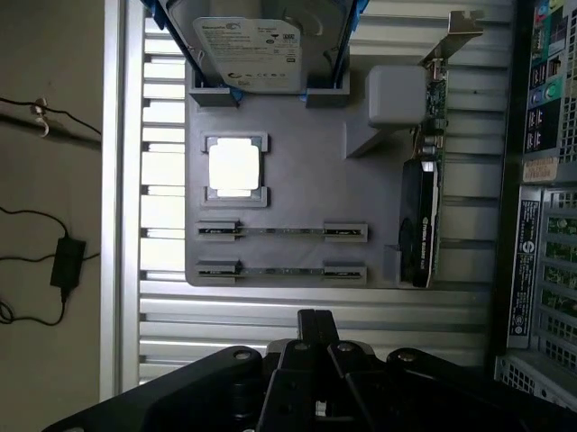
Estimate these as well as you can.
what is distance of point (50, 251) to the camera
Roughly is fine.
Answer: Approx. 47 inches
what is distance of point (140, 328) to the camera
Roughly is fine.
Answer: Approx. 13 inches
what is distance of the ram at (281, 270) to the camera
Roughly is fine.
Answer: Approx. 12 inches
